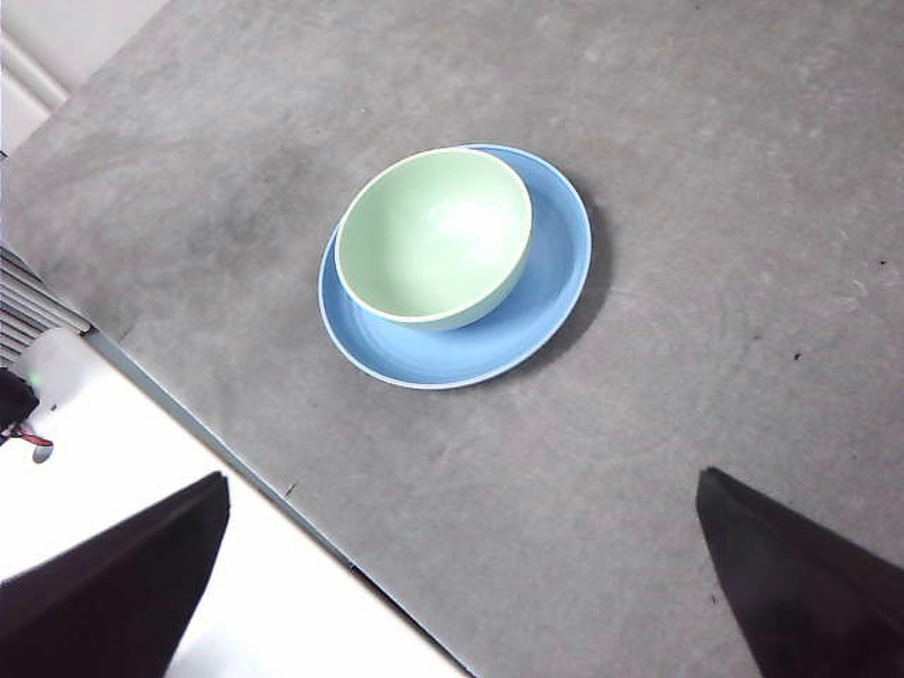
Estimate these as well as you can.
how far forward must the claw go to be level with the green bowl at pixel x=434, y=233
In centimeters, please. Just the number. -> 36.4
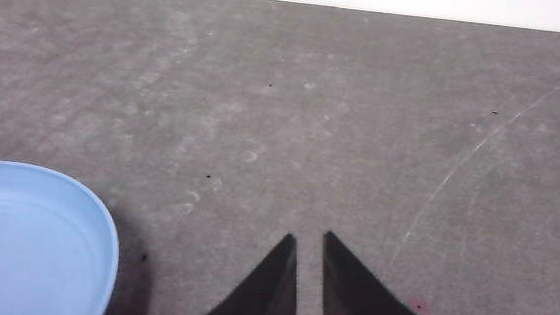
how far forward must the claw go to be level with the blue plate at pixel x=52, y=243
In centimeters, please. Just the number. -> 11.3
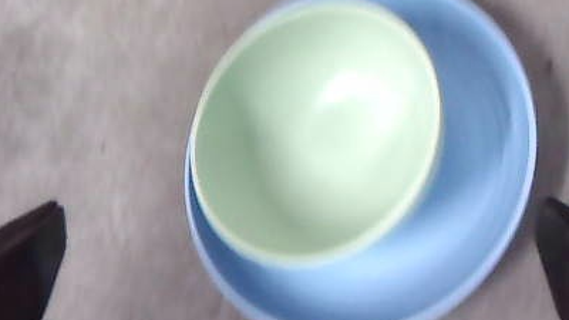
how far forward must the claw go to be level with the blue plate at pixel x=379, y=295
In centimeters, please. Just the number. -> 15.1
